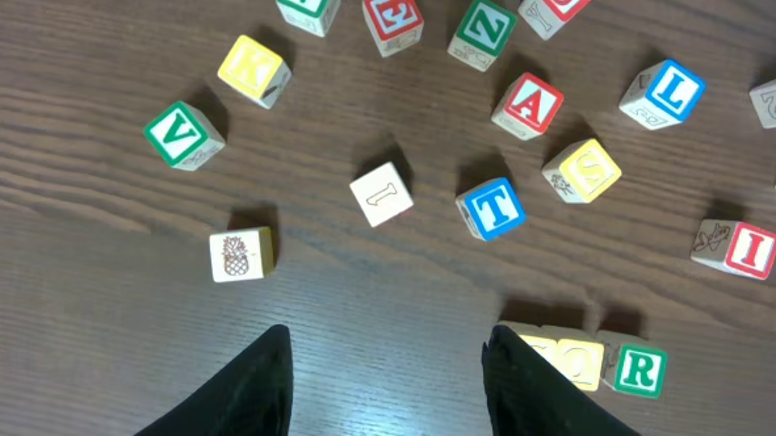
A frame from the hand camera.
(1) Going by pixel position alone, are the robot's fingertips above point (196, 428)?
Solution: Yes
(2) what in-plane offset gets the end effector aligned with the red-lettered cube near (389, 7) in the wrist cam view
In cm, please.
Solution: Right by 0.3 centimetres, then up by 6.4 centimetres
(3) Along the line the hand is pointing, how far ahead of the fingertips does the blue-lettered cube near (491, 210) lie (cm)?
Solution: 16.2 centimetres
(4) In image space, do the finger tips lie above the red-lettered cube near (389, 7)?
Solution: No
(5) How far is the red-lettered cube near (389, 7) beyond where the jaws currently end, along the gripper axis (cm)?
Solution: 21.6 centimetres
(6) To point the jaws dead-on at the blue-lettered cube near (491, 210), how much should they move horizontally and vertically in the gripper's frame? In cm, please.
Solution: Right by 6.6 centimetres, then down by 4.9 centimetres
